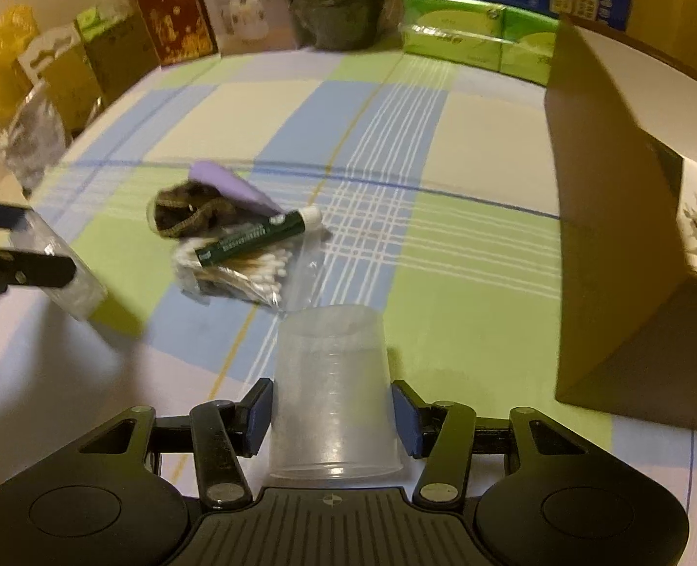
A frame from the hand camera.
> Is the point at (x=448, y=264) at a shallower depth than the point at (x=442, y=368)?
no
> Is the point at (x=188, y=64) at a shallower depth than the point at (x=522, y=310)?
no
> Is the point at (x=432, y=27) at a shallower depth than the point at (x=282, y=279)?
no
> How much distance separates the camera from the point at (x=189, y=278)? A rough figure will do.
about 0.22 m
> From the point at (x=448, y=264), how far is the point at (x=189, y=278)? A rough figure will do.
about 0.17 m
